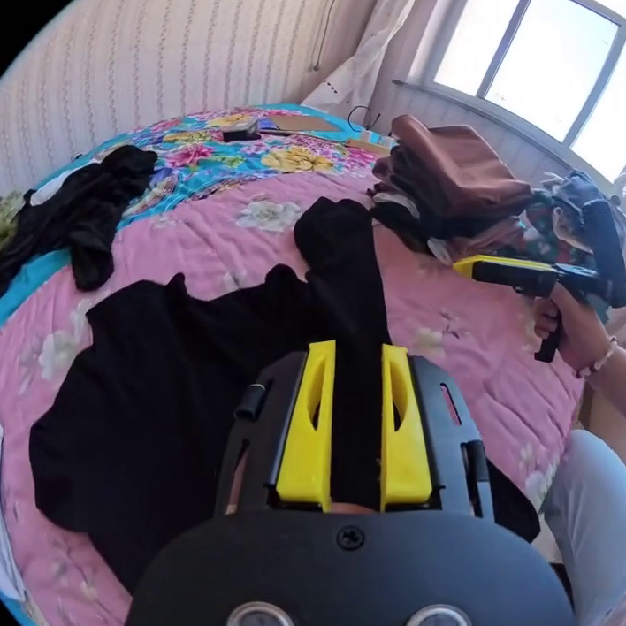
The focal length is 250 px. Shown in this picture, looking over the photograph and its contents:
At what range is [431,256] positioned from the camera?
47.8 cm

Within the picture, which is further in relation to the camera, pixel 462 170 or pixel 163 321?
pixel 462 170

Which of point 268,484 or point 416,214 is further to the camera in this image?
point 416,214

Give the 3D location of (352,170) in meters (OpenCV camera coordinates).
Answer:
(0.105, -0.448, 0.710)

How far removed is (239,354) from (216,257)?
0.640 feet

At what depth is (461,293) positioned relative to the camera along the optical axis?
0.419 meters

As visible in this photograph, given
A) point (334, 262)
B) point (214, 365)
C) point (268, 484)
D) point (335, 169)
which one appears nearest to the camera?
point (268, 484)

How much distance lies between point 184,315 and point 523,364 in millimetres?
547

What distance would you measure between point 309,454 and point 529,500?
394 millimetres

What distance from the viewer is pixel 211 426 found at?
9.37 inches

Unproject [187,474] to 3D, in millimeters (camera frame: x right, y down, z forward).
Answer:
(-135, 156, 206)

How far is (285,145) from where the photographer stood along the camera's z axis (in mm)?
779

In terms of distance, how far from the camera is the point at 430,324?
36.3 centimetres

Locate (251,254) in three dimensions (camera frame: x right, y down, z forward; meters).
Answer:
(-0.104, -0.099, 0.415)

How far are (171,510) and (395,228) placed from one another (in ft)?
1.962

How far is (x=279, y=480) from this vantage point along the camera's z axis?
60 millimetres

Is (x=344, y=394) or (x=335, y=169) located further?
(x=335, y=169)

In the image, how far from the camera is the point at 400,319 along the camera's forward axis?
1.196 ft

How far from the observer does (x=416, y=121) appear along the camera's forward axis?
458 millimetres

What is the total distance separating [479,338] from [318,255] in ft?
0.996

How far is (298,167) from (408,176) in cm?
34.0

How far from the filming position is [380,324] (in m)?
0.332

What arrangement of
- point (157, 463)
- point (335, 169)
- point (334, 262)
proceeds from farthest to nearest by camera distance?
point (335, 169), point (334, 262), point (157, 463)
